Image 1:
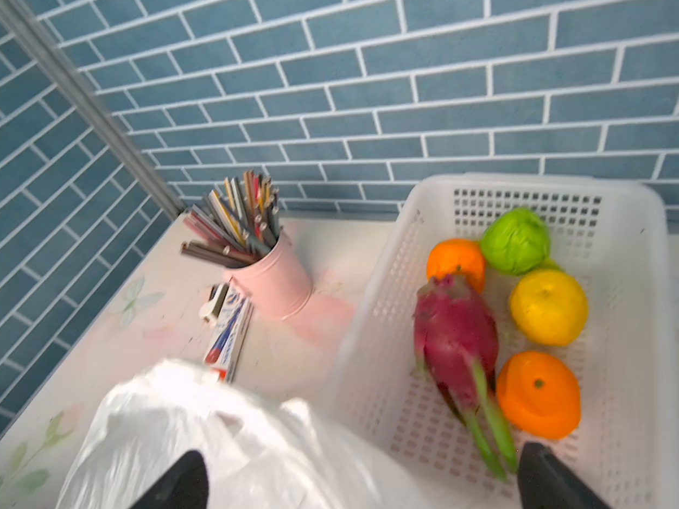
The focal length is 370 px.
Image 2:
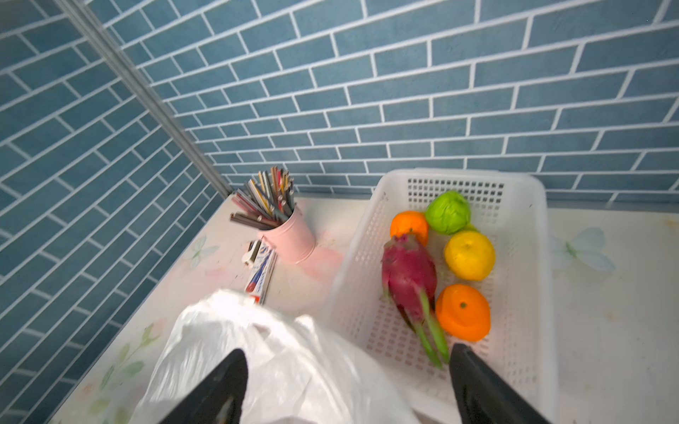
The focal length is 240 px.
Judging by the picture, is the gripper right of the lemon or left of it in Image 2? left
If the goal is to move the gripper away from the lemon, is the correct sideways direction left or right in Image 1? left
